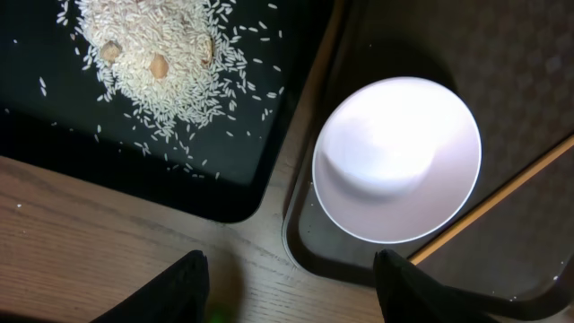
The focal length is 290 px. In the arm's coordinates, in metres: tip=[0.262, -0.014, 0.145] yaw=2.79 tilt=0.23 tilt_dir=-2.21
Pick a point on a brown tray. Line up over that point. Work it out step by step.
Brown tray: at (489, 48)
Going straight down, the gripper lands at: (276, 162)
Offset right in the picture ≈ 0.169 m
Offset up in the picture ≈ 0.092 m
Picture right, in the arm's axes = (cos(yaw), sin(yaw)) = (cos(2.79), sin(2.79)) = (-0.939, 0.344)
Picture up, in the arm's axes = (-sin(yaw), cos(yaw)) = (-0.344, -0.939)
Move = offset right * picture right + offset up * picture up = 0.169 * (-0.939, 0.344) + 0.092 * (-0.344, -0.939) = (-0.190, -0.028) m
New position = tip + move = (0.262, -0.014) + (-0.190, -0.028) = (0.072, -0.042) m
Length of the move = sqrt((-0.190)^2 + (-0.028)^2) = 0.192 m
Lined up already (within 0.02 m)? 0.192 >= 0.02, so no
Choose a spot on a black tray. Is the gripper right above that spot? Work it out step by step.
Black tray: at (65, 151)
Going straight down, the gripper lands at: (276, 162)
Offset right in the picture ≈ -0.172 m
Offset up in the picture ≈ 0.006 m
Picture right, in the arm's axes = (cos(yaw), sin(yaw)) = (cos(2.79), sin(2.79)) = (-0.939, 0.344)
Picture up, in the arm's axes = (-sin(yaw), cos(yaw)) = (-0.344, -0.939)
Move = offset right * picture right + offset up * picture up = -0.172 * (-0.939, 0.344) + 0.006 * (-0.344, -0.939) = (0.159, -0.065) m
New position = tip + move = (0.262, -0.014) + (0.159, -0.065) = (0.421, -0.079) m
Length of the move = sqrt(0.159^2 + (-0.065)^2) = 0.172 m
Lined up (within 0.02 m)? 0.172 >= 0.02, so no
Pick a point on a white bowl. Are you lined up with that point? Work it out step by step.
White bowl: at (397, 152)
Going straight down, the gripper lands at: (276, 162)
Offset right in the picture ≈ 0.101 m
Offset up in the picture ≈ 0.007 m
Picture right, in the arm's axes = (cos(yaw), sin(yaw)) = (cos(2.79), sin(2.79)) = (-0.939, 0.344)
Picture up, in the arm's axes = (-sin(yaw), cos(yaw)) = (-0.344, -0.939)
Move = offset right * picture right + offset up * picture up = 0.101 * (-0.939, 0.344) + 0.007 * (-0.344, -0.939) = (-0.097, 0.028) m
New position = tip + move = (0.262, -0.014) + (-0.097, 0.028) = (0.165, 0.014) m
Length of the move = sqrt((-0.097)^2 + 0.028^2) = 0.101 m
Lined up (within 0.02 m)? 0.101 >= 0.02, so no
